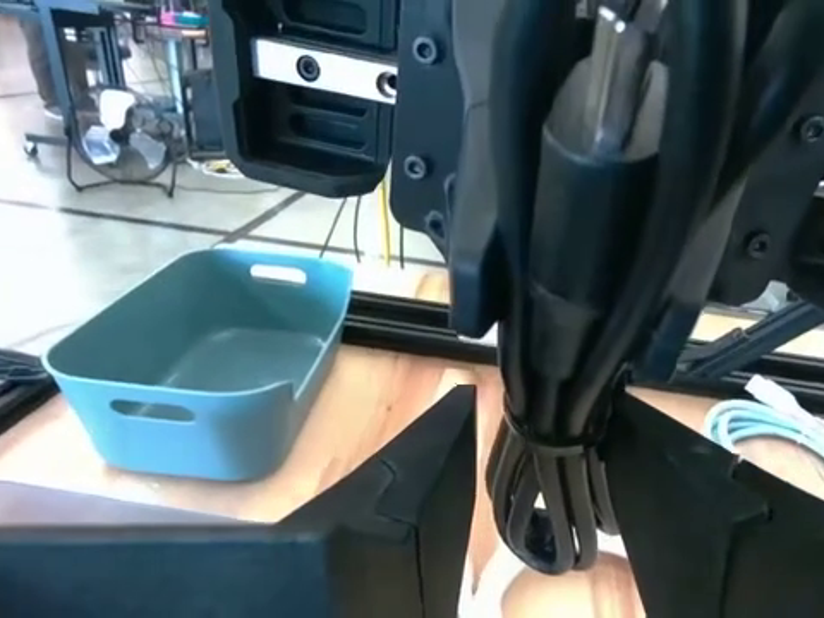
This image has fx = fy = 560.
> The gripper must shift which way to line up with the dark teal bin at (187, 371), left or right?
Left
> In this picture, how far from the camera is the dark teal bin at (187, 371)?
About 44.2 centimeters
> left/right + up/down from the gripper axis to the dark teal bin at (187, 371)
Left by 25.2 centimeters and down by 13.9 centimeters
